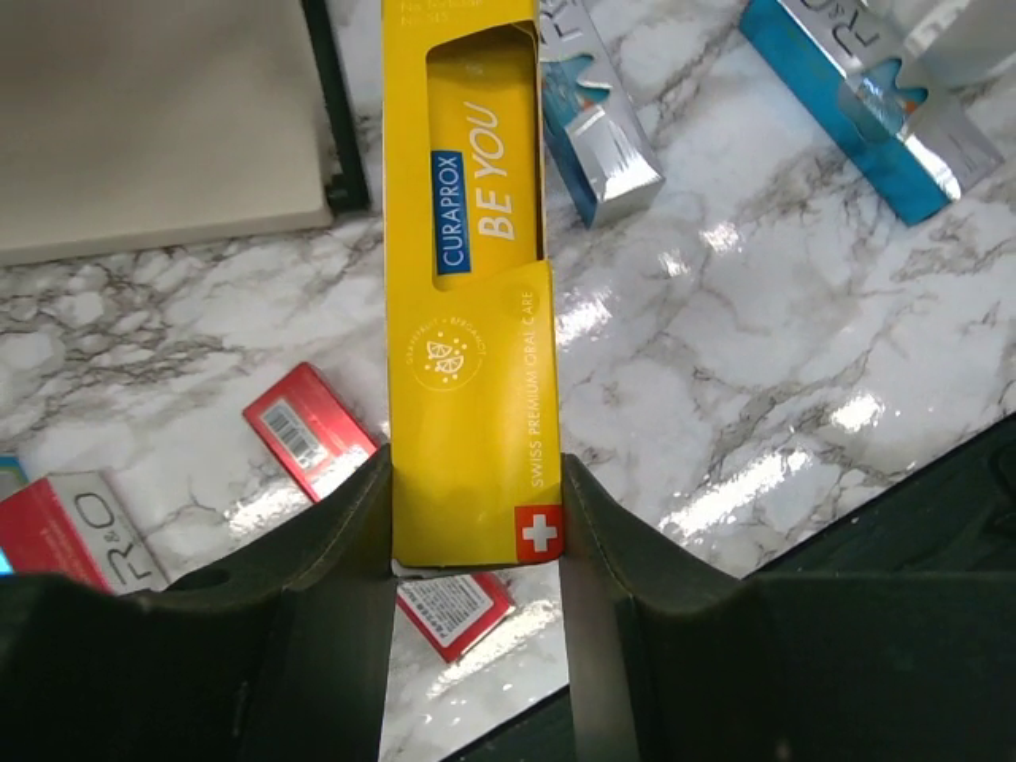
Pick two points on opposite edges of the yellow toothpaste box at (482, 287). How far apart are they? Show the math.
Physical span: about 3.7 cm
Endpoints: (386, 289), (551, 287)
Span in the image = sqrt((551 - 386)^2 + (289 - 287)^2) = 165 px
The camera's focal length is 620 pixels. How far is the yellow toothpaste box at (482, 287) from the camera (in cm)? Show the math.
Distance = focal length * physical span / span in the image = 620 * 3.7 / 165 = 13.9 cm
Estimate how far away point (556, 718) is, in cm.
37.5
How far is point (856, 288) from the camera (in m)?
0.414
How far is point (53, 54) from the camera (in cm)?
39.4
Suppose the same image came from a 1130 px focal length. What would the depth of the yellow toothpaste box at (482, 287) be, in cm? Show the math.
Distance = focal length * physical span / span in the image = 1130 * 3.7 / 165 = 25.3 cm
